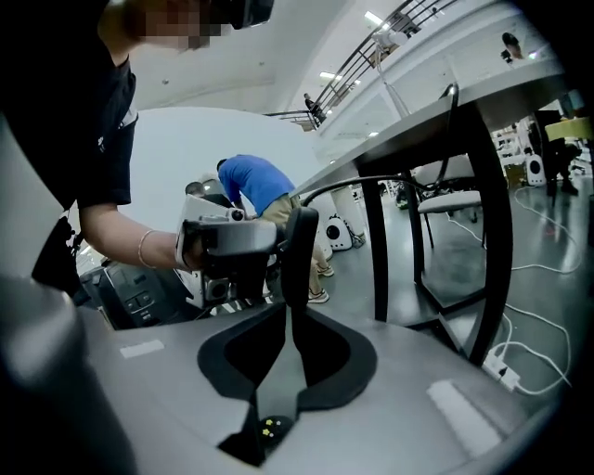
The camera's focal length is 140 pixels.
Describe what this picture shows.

A wide-angle view over a grey surface shows a black gripper in front, a person in dark clothes on the left holding a device, another person bending over behind, and a table, a chair and white cables on the right in a large bright indoor space.

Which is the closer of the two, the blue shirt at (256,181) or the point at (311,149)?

The blue shirt at (256,181)

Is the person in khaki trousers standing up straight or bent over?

The person is bent over.

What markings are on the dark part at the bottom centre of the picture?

Small yellow star-like shapes

